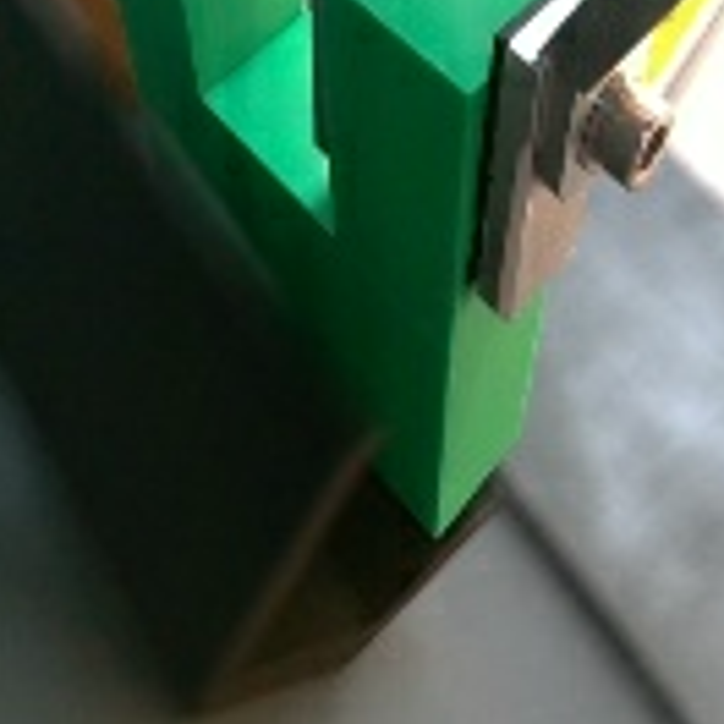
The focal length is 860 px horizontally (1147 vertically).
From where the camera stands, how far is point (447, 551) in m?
0.202

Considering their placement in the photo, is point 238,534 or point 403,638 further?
point 403,638

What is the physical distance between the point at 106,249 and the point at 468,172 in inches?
2.90

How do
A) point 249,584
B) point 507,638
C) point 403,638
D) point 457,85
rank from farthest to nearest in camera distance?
point 507,638 → point 403,638 → point 249,584 → point 457,85

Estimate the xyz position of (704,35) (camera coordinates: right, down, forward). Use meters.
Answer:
(0.217, -0.155, 0.534)

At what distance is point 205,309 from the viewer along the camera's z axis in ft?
0.490

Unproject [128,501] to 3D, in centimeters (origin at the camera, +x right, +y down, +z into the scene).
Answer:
(-4.2, 1.9, 15.5)

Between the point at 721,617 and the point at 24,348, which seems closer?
the point at 24,348

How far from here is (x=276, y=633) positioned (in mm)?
164

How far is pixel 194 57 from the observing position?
0.169 metres

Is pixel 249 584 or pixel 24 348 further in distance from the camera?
pixel 24 348

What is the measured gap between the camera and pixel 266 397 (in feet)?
0.467

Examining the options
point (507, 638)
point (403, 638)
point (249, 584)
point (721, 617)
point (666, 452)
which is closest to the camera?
point (249, 584)

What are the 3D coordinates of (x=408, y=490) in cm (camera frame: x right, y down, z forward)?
(1.0, 2.0, 17.9)

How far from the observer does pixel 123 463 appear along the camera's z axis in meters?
0.156

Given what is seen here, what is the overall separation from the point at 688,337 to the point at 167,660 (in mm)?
322

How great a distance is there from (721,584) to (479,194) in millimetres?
267

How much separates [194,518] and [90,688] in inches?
1.04

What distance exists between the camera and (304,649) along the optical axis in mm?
168

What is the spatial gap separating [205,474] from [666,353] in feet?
0.999

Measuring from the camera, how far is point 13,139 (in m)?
0.176

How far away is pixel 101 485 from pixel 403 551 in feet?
0.238

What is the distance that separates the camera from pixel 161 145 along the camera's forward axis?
0.160 meters
